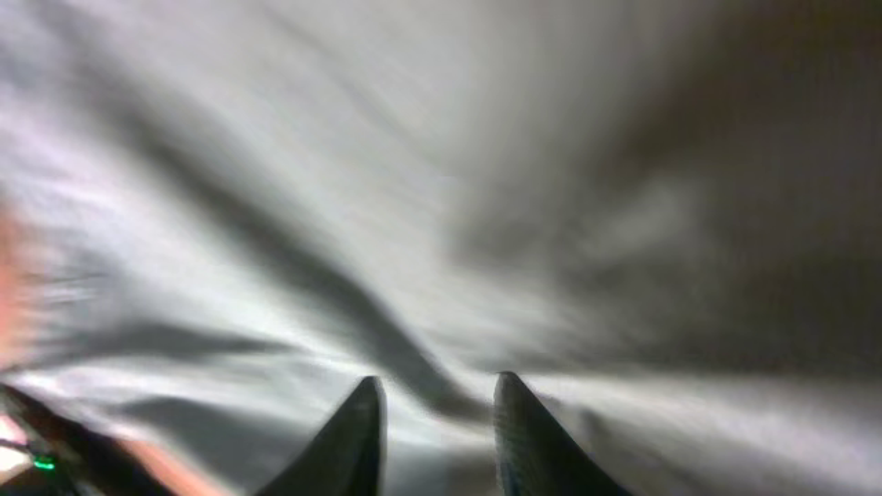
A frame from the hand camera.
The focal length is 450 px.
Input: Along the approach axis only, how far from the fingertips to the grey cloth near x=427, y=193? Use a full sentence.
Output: The remaining forward travel before the fingers are even with the grey cloth is 65 mm.
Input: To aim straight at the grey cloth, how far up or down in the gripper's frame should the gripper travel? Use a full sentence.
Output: In the wrist camera image, the vertical offset of the grey cloth from the gripper's pointing line is 27 mm up.
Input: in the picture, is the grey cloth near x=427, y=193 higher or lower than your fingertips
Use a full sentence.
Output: The grey cloth near x=427, y=193 is higher in the picture.
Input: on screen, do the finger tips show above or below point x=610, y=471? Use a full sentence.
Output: In the image, the finger tips are above point x=610, y=471.
